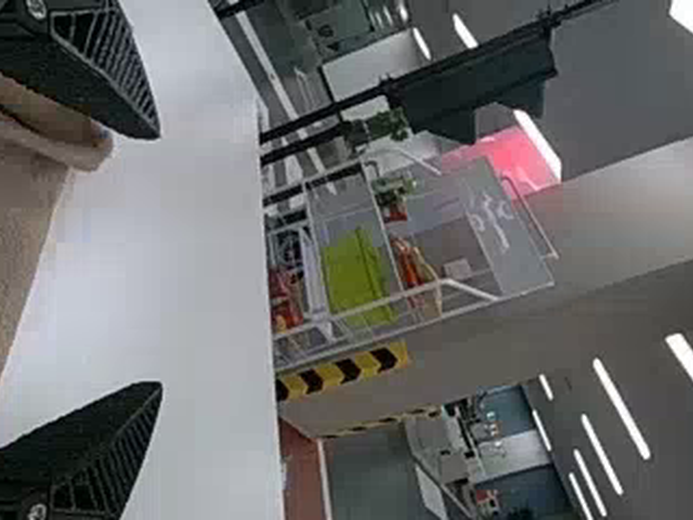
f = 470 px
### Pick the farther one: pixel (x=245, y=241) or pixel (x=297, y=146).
pixel (x=297, y=146)

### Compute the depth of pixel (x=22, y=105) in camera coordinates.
0.29 m

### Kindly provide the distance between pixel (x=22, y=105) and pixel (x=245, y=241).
0.38 m

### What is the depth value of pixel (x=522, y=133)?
2.87 m

